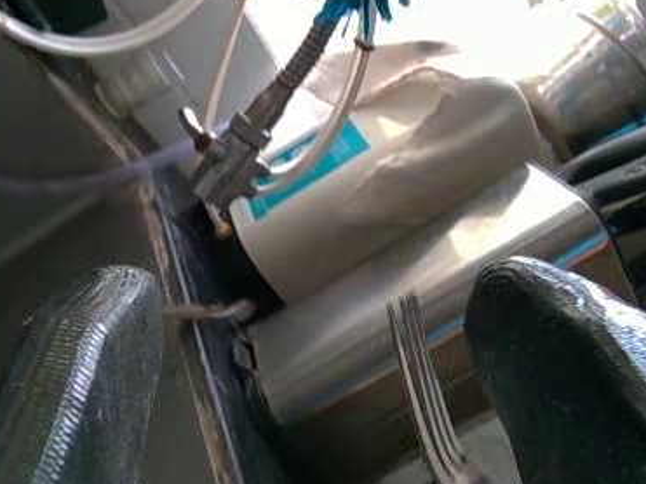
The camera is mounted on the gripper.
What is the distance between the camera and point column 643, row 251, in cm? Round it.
46 cm

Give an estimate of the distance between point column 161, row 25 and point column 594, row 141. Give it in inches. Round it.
13 in

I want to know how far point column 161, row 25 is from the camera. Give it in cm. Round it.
49 cm

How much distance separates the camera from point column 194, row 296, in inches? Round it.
18 in

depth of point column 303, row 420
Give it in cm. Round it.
43 cm

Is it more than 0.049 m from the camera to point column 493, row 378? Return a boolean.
true

